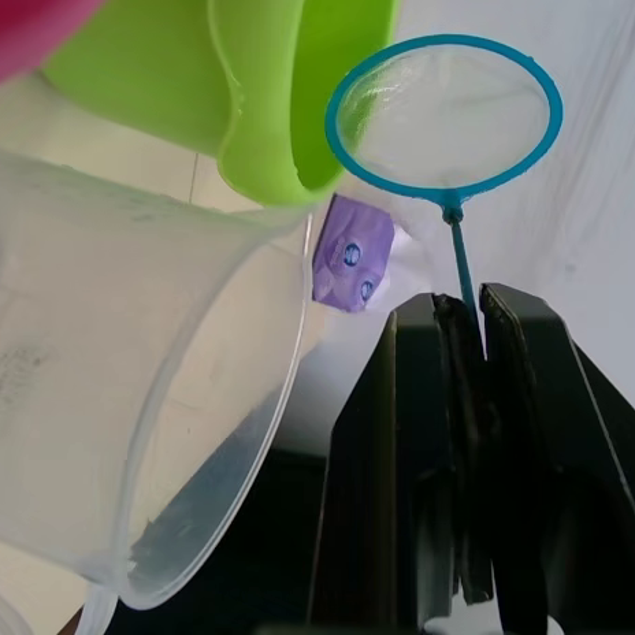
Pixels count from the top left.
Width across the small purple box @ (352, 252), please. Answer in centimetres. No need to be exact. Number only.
8
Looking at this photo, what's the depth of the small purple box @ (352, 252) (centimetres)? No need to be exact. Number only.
60
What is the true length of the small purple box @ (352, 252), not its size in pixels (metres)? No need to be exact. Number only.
0.12
